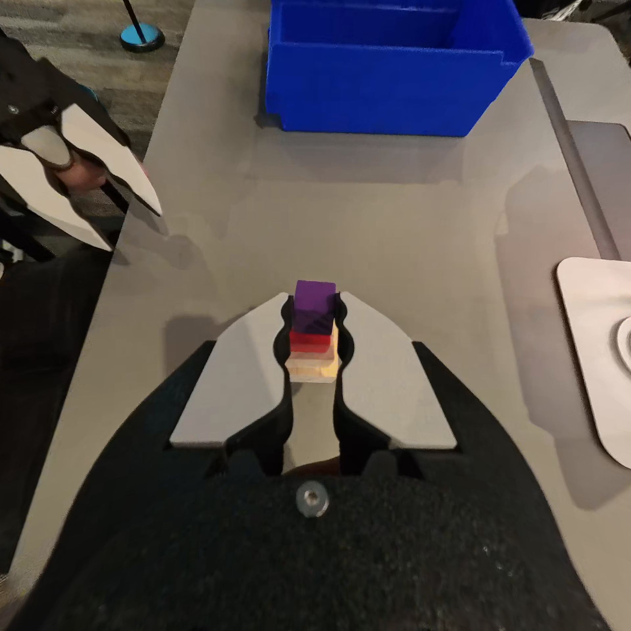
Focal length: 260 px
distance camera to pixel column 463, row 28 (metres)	0.391
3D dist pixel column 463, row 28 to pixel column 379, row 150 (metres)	0.235
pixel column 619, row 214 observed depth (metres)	0.350
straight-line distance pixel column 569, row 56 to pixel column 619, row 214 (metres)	0.341
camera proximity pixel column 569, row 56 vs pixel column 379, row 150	pixel column 379, row 150
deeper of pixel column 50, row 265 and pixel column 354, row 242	pixel column 50, row 265
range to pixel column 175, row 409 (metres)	0.070
